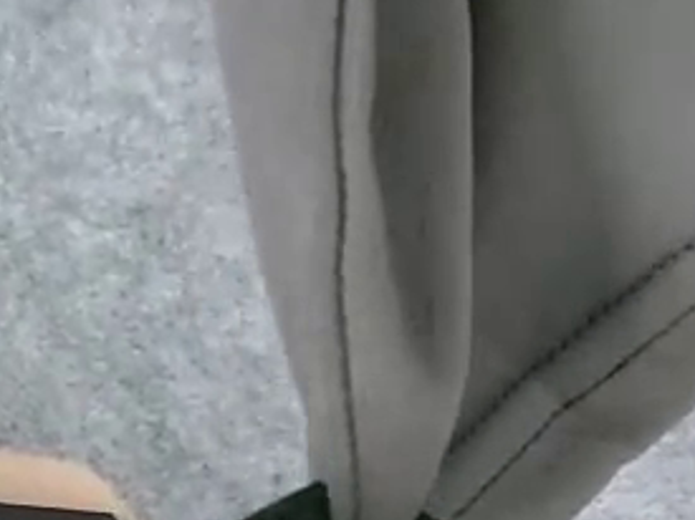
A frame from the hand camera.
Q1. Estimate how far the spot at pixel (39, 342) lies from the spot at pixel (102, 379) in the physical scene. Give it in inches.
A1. 0.5 inches

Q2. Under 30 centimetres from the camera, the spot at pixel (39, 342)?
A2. Yes

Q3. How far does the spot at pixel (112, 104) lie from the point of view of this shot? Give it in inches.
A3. 7.6 inches

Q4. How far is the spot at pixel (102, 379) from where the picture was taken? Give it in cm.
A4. 21.9 centimetres

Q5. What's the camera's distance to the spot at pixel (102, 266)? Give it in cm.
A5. 20.7 centimetres

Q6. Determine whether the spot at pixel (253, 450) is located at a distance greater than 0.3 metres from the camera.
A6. No

